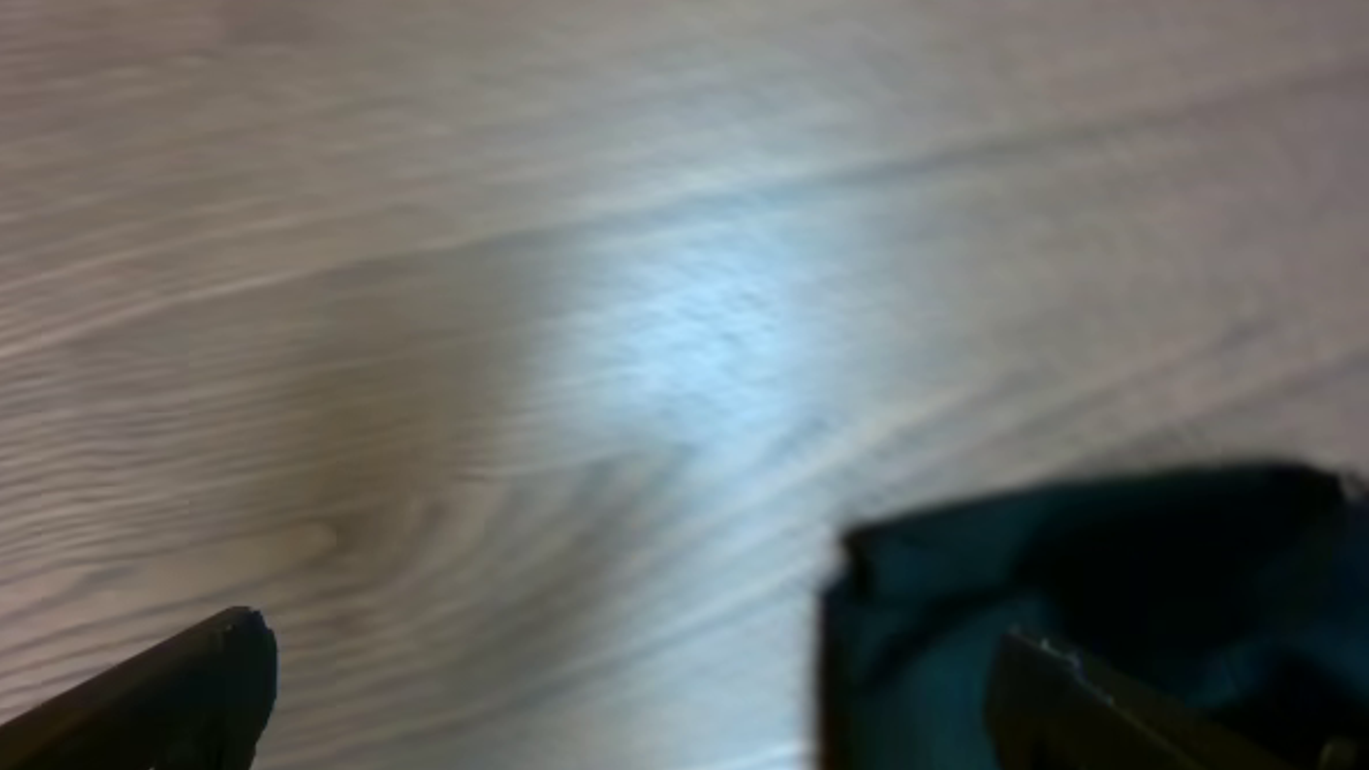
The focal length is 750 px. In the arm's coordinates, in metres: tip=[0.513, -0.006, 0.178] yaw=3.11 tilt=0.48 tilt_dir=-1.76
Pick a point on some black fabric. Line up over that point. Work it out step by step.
Black fabric: at (1192, 570)
Going straight down, the gripper lands at: (590, 488)
Offset right in the picture ≈ 0.222 m
Offset up in the picture ≈ -0.028 m
Picture right, in the arm's axes = (cos(yaw), sin(yaw)) = (cos(3.11), sin(3.11)) = (-1.000, 0.032)
Picture up, in the arm's axes = (-sin(yaw), cos(yaw)) = (-0.032, -1.000)
Move = offset right * picture right + offset up * picture up = 0.222 * (-1.000, 0.032) + (-0.028) * (-0.032, -1.000) = (-0.221, 0.035) m
Target = tip + move = (0.513, -0.006) + (-0.221, 0.035) = (0.292, 0.029) m
Length of the move = sqrt((-0.221)^2 + 0.035^2) = 0.224 m
Lined up to begin with (within 0.02 m)? 0.224 >= 0.02, so no
